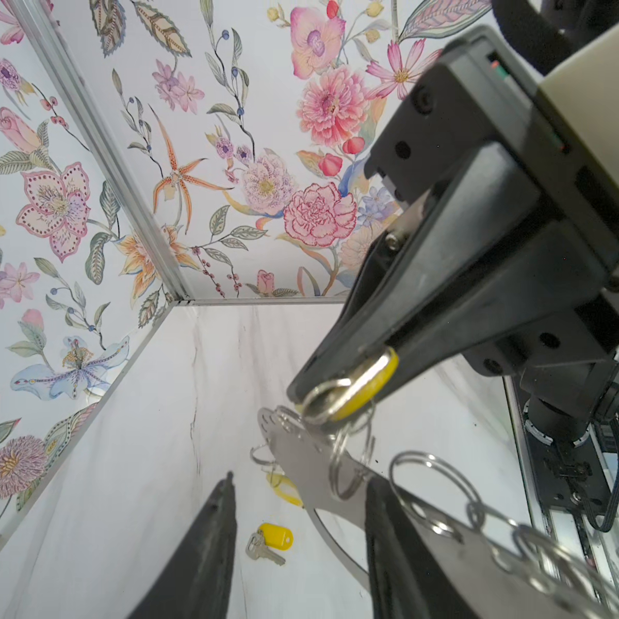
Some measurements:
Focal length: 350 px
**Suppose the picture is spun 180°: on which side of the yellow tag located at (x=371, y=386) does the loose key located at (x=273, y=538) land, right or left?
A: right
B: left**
A: right

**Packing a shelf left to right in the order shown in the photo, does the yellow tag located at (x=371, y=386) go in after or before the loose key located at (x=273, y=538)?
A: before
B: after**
B: after

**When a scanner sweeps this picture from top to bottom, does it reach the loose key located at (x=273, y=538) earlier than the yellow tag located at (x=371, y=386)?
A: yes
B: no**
B: no

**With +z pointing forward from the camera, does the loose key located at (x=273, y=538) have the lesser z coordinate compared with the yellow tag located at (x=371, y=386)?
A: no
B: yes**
A: no

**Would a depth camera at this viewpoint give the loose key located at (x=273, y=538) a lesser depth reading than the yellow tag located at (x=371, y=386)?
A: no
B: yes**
A: no

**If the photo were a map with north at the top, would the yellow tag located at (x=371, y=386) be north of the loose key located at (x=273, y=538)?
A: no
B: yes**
B: yes

